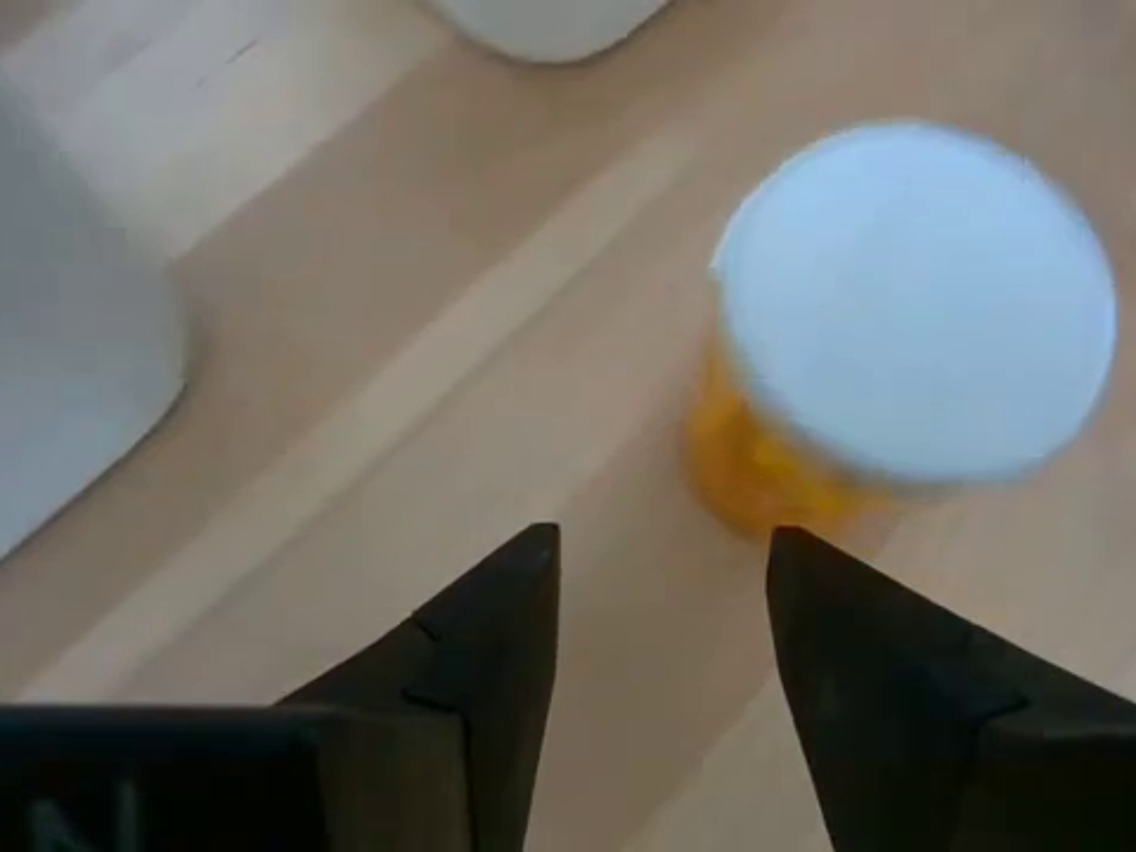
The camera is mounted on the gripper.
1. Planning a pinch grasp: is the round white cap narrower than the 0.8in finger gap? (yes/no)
no
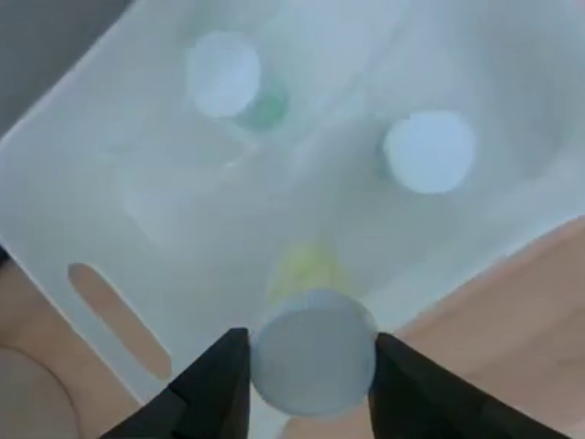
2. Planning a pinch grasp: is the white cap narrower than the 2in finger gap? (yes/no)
yes
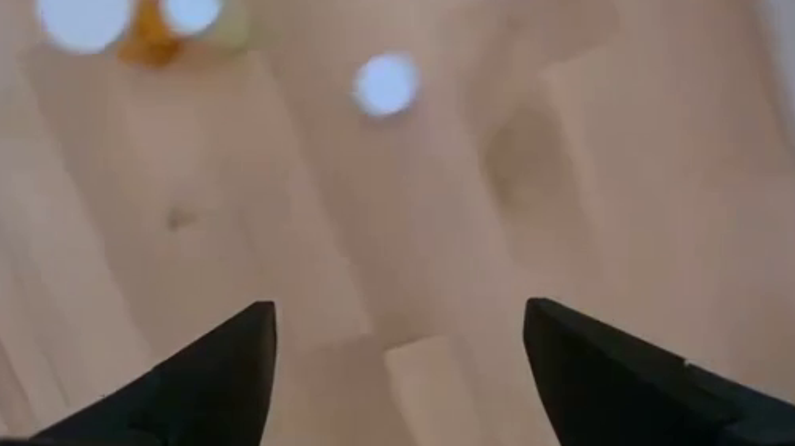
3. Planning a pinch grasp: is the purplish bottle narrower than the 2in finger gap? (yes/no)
yes
